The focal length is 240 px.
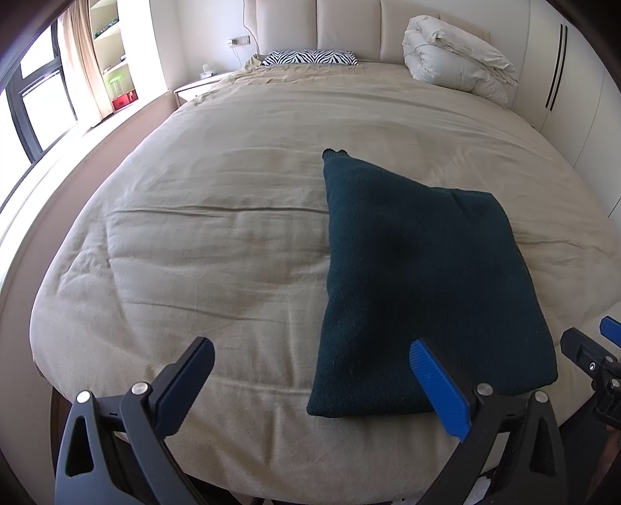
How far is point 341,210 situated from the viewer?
0.642 ft

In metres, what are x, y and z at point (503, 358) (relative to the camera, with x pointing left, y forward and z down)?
(-0.148, 0.125, 0.070)

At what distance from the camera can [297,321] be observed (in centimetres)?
18.7

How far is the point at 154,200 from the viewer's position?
0.29 meters

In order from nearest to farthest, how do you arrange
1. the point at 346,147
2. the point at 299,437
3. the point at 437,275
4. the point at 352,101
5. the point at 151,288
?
the point at 299,437 → the point at 437,275 → the point at 151,288 → the point at 346,147 → the point at 352,101

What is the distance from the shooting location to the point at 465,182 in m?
0.30

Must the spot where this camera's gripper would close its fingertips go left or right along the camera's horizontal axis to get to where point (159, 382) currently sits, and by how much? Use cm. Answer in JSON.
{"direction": "left", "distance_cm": 5.7}

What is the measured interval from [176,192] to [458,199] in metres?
0.37

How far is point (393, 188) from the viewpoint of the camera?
21.3cm

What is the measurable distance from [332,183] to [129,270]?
0.829 ft

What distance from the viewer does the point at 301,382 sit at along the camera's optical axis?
15.9 cm

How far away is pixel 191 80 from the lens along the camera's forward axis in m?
1.40

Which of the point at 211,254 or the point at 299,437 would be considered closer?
the point at 299,437

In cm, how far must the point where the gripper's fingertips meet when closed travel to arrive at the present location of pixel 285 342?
5.5

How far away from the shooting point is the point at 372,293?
0.507 feet

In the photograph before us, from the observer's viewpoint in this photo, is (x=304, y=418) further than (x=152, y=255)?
No

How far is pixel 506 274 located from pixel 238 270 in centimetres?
25.5

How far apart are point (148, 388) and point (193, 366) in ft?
0.08

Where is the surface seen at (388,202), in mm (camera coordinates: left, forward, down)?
(-72, 202, -58)

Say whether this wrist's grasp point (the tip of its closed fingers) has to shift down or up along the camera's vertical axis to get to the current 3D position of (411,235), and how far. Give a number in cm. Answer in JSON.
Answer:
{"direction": "up", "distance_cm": 6.2}

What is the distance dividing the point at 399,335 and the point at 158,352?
7.81 inches

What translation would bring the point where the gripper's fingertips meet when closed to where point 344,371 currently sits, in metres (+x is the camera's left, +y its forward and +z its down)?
(-0.021, 0.001, 0.028)

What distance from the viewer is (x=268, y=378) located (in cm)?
16.1

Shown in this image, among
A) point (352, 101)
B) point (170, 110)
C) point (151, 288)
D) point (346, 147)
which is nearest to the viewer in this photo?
point (151, 288)

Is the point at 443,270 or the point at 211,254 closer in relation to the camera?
the point at 443,270

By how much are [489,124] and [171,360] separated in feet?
3.46

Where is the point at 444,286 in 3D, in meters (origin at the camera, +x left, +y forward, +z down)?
(-0.104, 0.162, 0.015)
